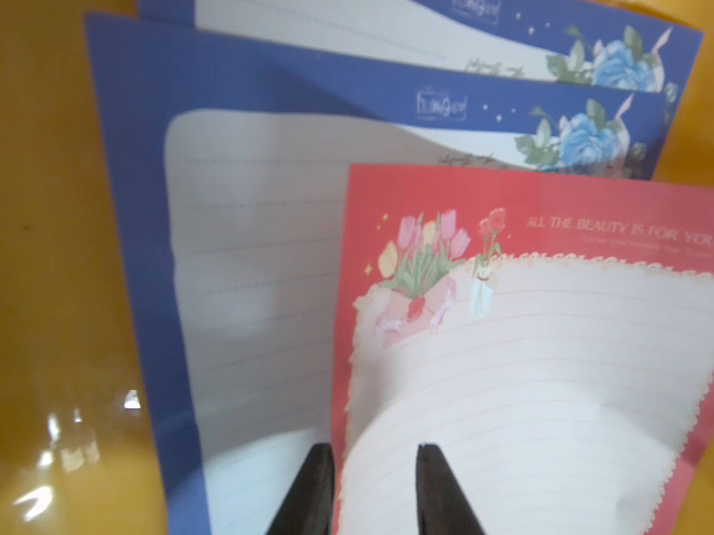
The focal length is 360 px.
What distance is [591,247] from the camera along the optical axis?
109 mm

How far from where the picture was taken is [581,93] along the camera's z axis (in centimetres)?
10.5

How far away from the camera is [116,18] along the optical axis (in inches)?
2.56

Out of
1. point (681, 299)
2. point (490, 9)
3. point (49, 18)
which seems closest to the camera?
point (49, 18)

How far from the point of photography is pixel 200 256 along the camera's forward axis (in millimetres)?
84

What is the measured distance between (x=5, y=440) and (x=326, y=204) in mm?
84

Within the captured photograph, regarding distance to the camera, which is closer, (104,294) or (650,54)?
(104,294)

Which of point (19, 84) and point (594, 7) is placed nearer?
point (19, 84)

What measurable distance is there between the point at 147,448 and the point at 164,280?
1.64 inches

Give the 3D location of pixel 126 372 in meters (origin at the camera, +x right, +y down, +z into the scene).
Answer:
(-0.053, 0.023, 0.086)

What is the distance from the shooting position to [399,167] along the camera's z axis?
89 mm

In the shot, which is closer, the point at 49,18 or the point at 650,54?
the point at 49,18

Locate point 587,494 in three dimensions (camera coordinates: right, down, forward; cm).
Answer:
(9.2, 8.4, 14.0)

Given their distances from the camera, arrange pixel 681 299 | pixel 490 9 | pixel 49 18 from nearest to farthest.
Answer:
pixel 49 18 → pixel 490 9 → pixel 681 299

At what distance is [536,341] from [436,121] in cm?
8.0

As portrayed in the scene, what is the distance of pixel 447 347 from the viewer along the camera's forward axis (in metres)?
0.12

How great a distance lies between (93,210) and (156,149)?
17 millimetres

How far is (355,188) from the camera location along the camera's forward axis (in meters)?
0.09

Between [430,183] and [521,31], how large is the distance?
45mm

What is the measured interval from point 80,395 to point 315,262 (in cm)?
5.9

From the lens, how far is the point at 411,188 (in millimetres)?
92

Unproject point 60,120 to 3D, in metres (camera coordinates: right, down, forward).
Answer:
(-0.055, -0.026, 0.068)

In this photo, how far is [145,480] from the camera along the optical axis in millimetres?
95
